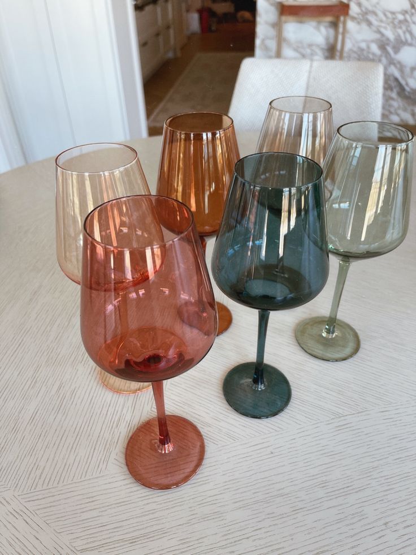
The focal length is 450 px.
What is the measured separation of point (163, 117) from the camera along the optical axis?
292cm

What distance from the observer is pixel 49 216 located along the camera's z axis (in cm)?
73

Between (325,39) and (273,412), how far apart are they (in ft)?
9.59

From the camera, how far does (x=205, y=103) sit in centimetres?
311

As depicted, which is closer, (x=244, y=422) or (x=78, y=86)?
(x=244, y=422)

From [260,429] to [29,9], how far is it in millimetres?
1718

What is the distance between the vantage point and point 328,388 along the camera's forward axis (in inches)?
17.7

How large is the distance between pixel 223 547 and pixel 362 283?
37 centimetres

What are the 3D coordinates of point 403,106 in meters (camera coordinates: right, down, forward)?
(1.21, -1.06, 2.78)

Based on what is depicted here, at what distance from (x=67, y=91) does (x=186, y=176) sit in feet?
4.94

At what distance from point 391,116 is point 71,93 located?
2040 mm

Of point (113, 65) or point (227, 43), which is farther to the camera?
point (227, 43)

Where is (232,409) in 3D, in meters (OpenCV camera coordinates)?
(0.02, 0.13, 0.43)

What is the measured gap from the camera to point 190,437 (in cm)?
41

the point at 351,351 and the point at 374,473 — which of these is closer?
the point at 374,473

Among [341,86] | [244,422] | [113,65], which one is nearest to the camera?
[244,422]

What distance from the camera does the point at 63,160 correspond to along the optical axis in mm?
487

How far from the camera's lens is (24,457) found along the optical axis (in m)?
0.39

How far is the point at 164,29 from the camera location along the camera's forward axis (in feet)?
12.5

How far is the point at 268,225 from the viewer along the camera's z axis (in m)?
0.35

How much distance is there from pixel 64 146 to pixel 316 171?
1.69 meters

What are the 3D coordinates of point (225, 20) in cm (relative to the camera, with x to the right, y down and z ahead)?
(20, -287, 504)

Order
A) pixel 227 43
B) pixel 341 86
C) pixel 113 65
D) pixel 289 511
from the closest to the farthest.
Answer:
pixel 289 511
pixel 341 86
pixel 113 65
pixel 227 43
